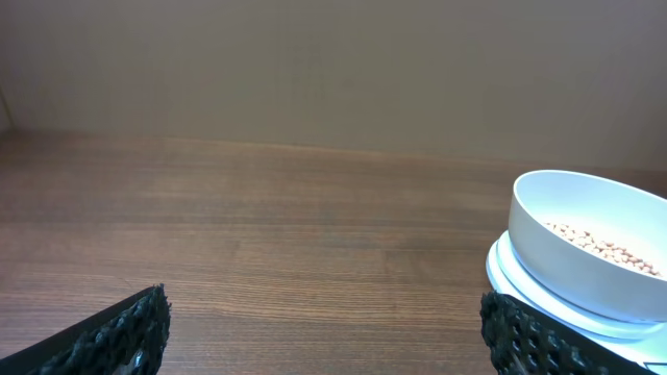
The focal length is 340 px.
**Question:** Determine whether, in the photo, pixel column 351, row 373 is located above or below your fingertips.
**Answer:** below

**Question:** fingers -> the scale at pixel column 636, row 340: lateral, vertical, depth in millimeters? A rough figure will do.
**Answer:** right 246 mm, then down 158 mm, then forward 120 mm

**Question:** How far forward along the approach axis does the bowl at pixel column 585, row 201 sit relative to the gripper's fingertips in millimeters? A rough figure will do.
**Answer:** approximately 250 mm

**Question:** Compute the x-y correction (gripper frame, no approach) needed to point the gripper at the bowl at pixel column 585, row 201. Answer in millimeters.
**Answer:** right 272 mm, then down 100 mm

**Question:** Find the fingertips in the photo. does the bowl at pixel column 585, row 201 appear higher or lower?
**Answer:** higher

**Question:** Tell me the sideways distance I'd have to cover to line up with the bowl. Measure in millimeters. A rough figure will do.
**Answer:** right 272 mm

